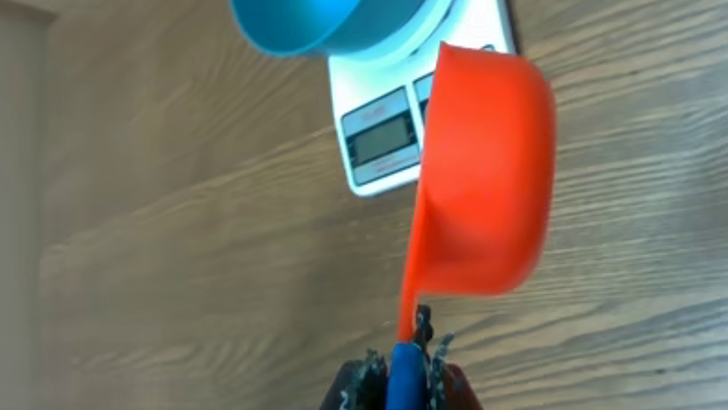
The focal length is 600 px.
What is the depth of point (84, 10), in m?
0.881
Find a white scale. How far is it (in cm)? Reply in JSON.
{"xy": [381, 76], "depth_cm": 42.5}
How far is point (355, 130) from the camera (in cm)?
44.1
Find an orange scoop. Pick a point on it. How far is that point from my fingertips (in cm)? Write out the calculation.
Where the fingertips would meet: pixel (418, 395), depth ≈ 9.5 cm
Orange scoop: pixel (488, 161), depth ≈ 12.0 cm
Ahead = object depth - fingertip depth = 12.0 - 9.5 = 2.5 cm
Right of the fingertips ≈ 1.4 cm
Down from the fingertips ≈ -3.7 cm
Distance = √(ahead² + right² + down²) = √(2.5² + 1.4² + (-3.7)²) = 4.7 cm
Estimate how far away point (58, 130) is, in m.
0.898
